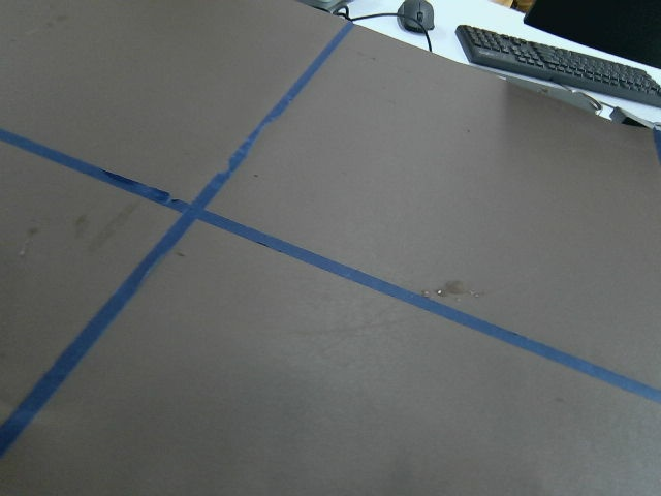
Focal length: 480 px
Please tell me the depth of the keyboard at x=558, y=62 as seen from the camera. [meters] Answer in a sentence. It's about 0.926 m away.
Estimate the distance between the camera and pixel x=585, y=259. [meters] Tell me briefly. Depth: 0.394 m.
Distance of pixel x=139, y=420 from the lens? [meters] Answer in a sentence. The camera is 0.227 m from pixel x=139, y=420.
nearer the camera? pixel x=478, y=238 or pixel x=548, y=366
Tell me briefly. pixel x=548, y=366
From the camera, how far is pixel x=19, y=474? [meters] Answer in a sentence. The camera is 0.200 m from pixel x=19, y=474.
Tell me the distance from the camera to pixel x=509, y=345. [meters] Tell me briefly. Approximately 0.313 m.
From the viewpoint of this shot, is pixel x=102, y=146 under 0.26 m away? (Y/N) N.
